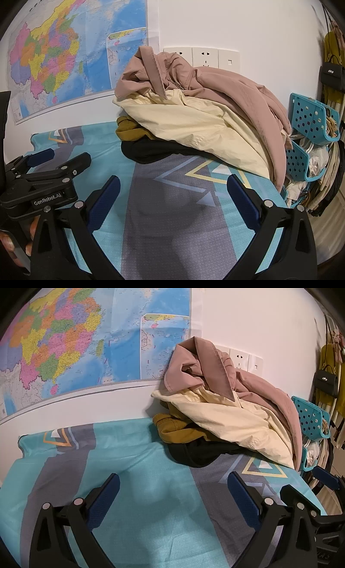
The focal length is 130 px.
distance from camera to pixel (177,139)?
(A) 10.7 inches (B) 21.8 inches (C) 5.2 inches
(A) 10.7 inches
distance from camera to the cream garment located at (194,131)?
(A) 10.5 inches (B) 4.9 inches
(A) 10.5 inches
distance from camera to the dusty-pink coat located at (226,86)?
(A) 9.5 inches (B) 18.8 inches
(A) 9.5 inches
